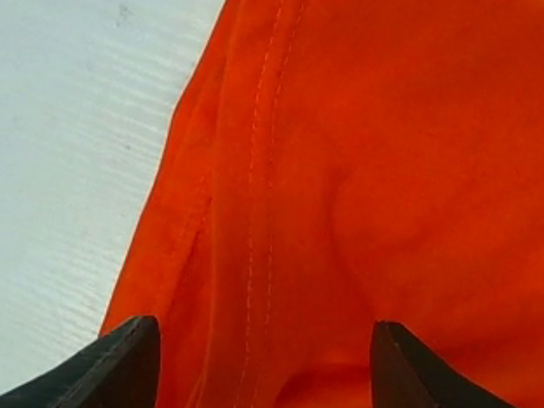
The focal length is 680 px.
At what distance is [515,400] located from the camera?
0.21m

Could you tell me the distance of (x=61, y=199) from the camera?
224 millimetres

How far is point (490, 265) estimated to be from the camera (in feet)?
0.67

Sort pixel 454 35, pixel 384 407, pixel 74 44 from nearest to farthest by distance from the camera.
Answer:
pixel 384 407 < pixel 454 35 < pixel 74 44

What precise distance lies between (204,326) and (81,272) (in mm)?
45

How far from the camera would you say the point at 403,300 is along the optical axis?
8.15 inches

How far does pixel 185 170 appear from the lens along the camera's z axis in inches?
8.44

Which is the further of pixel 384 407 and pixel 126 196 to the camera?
pixel 126 196

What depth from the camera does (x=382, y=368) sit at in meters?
0.13

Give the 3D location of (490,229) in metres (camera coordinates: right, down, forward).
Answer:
(0.065, 0.008, 0.201)

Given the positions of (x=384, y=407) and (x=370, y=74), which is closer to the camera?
(x=384, y=407)

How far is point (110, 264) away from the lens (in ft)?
0.74

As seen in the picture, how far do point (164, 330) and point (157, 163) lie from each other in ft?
0.18

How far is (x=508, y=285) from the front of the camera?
0.20 m

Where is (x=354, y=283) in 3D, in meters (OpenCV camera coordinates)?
(0.025, 0.024, 0.208)

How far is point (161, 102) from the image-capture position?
21.6 cm

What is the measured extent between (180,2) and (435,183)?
94 mm

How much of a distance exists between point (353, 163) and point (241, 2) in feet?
0.18

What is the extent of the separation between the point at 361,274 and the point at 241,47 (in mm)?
76

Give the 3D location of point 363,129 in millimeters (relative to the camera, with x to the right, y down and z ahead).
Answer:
(27, -21, 202)

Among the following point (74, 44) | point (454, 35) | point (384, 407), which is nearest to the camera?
point (384, 407)

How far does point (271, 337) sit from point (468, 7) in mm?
110
